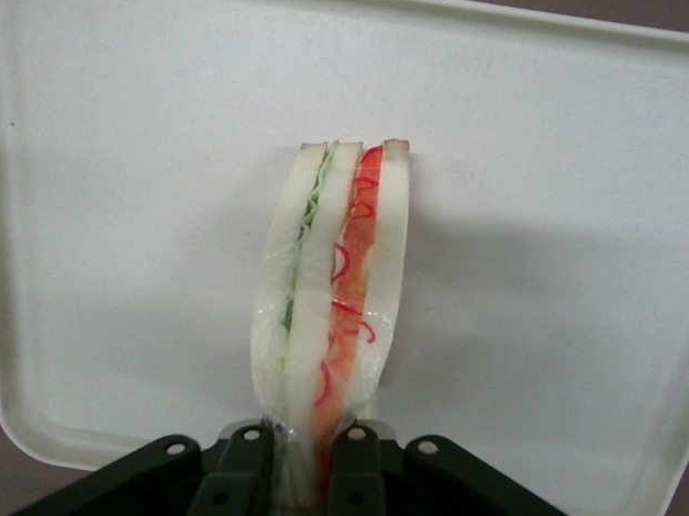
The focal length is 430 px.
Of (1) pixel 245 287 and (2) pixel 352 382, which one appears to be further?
(1) pixel 245 287

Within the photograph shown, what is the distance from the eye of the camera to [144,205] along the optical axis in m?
0.21

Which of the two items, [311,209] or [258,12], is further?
[258,12]

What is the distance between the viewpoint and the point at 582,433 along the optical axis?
0.23 m

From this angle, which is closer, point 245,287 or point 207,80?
point 207,80

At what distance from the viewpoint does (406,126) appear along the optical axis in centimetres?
19.7

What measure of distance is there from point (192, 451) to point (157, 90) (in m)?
0.16

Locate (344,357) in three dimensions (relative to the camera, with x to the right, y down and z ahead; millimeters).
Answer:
(0, 30, 128)

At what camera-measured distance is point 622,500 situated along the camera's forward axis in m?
0.24

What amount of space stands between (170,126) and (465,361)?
190 mm

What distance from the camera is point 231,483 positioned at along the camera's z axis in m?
0.09

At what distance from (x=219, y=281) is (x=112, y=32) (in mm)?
125

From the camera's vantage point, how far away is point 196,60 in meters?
0.20

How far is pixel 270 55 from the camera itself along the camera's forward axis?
193 millimetres

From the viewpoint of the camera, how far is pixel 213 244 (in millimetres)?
218

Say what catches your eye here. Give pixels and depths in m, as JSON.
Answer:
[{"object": "tray", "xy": [126, 215], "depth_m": 0.217}, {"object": "sandwich", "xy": [330, 303], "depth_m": 0.136}]

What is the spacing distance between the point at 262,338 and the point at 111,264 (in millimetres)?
135

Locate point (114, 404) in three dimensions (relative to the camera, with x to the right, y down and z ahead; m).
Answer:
(-0.134, 0.085, 0.247)
